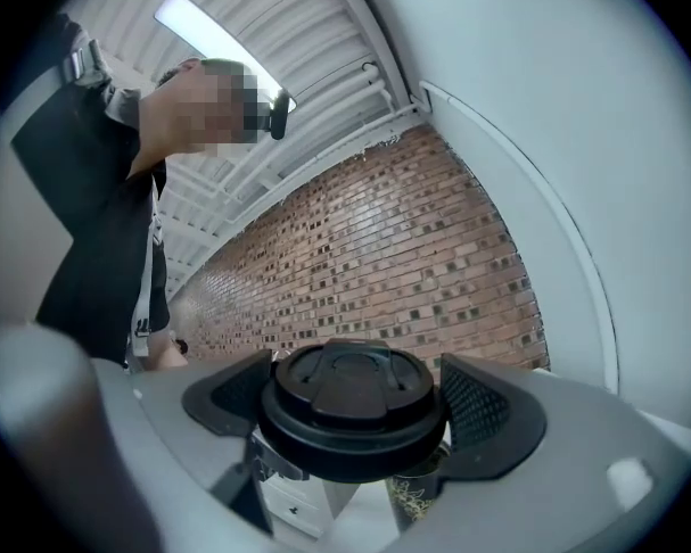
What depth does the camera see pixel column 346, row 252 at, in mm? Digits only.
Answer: 1071
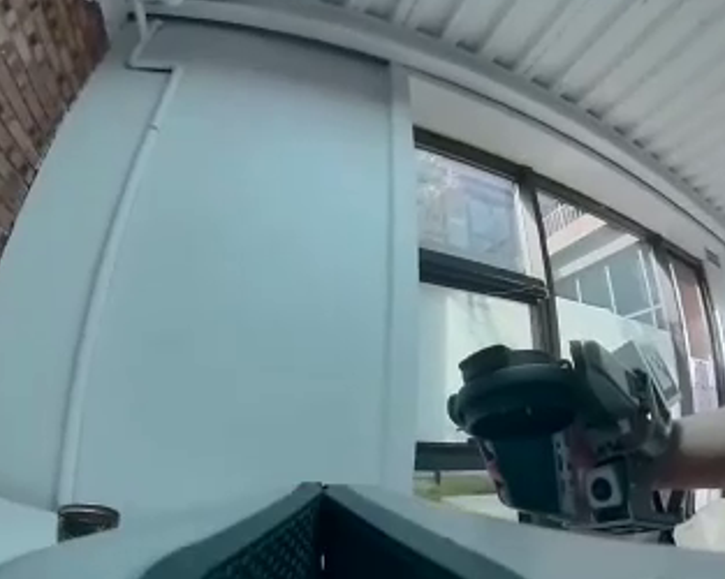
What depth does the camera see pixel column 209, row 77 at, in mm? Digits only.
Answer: 1236
